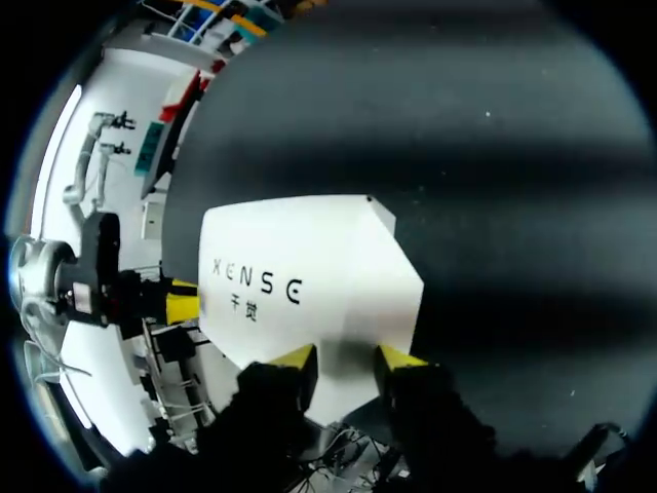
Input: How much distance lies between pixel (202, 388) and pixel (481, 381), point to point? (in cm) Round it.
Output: About 357 cm.
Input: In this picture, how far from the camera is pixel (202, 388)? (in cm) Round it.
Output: I'd estimate 229 cm.
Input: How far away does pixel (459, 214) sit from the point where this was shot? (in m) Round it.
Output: It's 0.12 m away.
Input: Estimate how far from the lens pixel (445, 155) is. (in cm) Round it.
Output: 12 cm or so.
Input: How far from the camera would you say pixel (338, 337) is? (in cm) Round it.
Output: I'd say 11 cm.
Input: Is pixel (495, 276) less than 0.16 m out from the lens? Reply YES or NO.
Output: YES.
